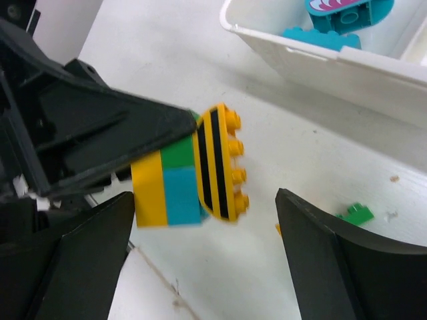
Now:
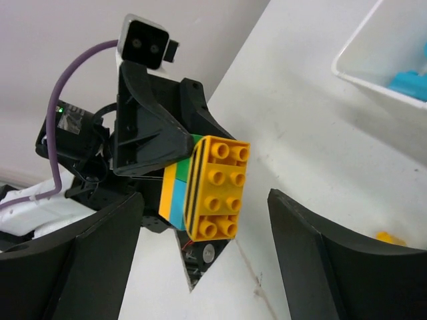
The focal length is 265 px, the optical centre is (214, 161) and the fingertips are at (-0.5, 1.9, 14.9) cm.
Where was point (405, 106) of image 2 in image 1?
[307, 61]
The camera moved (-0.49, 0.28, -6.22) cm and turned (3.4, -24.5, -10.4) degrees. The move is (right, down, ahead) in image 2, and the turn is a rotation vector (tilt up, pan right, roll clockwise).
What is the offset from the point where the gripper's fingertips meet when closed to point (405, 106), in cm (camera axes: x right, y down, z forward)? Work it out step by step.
In image 1: (307, 61)
Lens distortion: small
Without the rotation = (307, 61) rotated by (-3.4, 24.5, 10.4) degrees = (487, 86)
Parallax in x = 487 - 405 = 82 px
Pixels from centre = 487 - 214 = 273 px
Depth = (focal length * move right - pixels from centre * move ahead) / parallax = (265 * (-0.49) - 273 * (-6.22)) / 82 = (-129.85 - (-1698.06)) / 82 = 1568.21 / 82 = 19.1 cm
Right of the camera: about 14.0 cm
Down from the camera: about -4.1 cm
Offset = (right, down, depth) - fingertips = (14.0, -4.1, 19.1) - (-0.5, 1.9, 14.9) = (14.5, -6.0, 4.2) cm
Between the fingers? no
